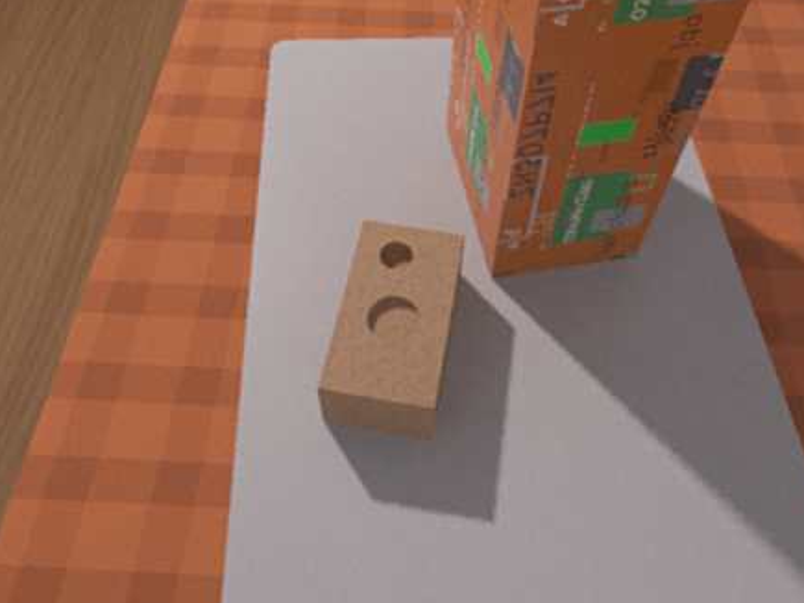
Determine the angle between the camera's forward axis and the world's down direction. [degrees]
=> 31 deg
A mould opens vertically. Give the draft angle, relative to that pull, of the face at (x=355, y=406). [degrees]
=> 1 deg
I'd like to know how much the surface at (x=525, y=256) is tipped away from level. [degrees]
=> 90 deg
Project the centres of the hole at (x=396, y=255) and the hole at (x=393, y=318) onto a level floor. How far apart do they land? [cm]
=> 3 centimeters
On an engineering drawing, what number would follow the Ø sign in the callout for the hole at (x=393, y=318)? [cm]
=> 2 centimeters
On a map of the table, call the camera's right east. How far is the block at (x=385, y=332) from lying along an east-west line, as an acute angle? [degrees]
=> 80 deg
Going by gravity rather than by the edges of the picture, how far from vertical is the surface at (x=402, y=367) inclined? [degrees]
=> 90 deg
